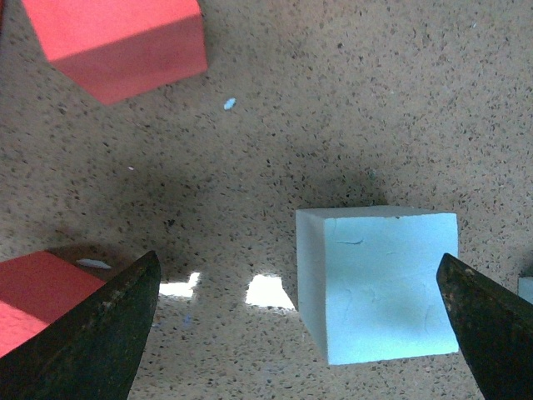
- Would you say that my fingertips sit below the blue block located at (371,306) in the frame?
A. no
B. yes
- A.
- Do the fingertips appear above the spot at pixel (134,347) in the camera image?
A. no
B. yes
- B.
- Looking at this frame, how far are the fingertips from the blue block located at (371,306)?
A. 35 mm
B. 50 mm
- B.
